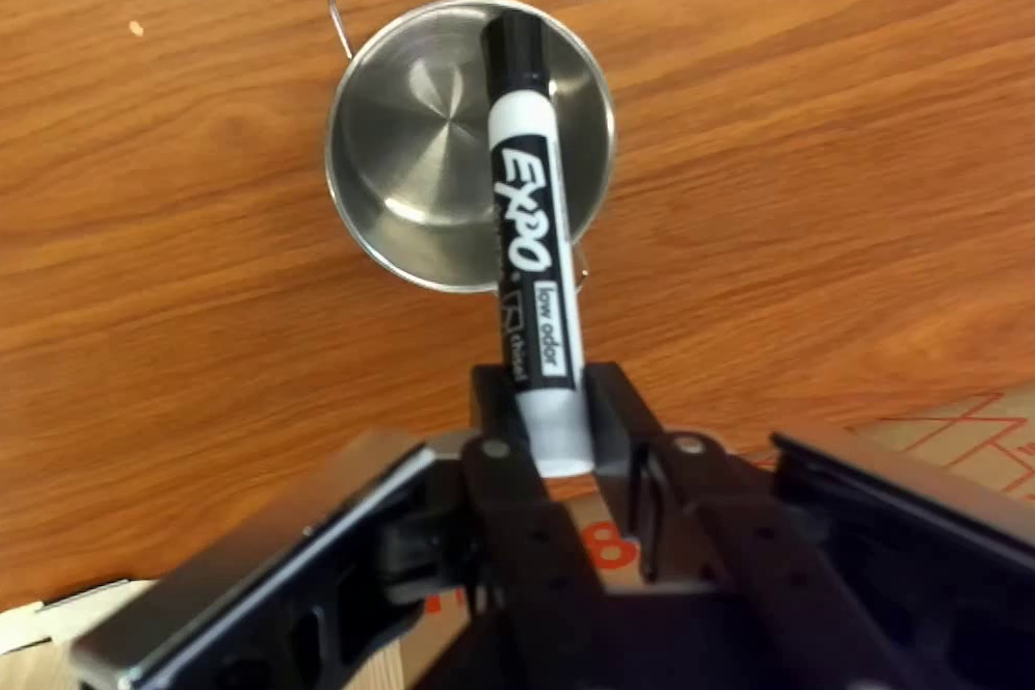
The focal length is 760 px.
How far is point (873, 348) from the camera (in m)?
0.369
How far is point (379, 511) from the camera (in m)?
0.109
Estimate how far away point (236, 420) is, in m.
0.358
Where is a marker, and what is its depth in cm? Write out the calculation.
Location: (537, 289)
Edges: (501, 247), (569, 239)
Apparent span = sqrt((569 - 501)^2 + (247 - 239)^2) = 68 px
True span ≈ 1.5 cm
Distance = focal length * true span / apparent span = 760 * 1.5 / 68 = 16.8 cm
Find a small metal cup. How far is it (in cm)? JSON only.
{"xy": [404, 147], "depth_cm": 31.0}
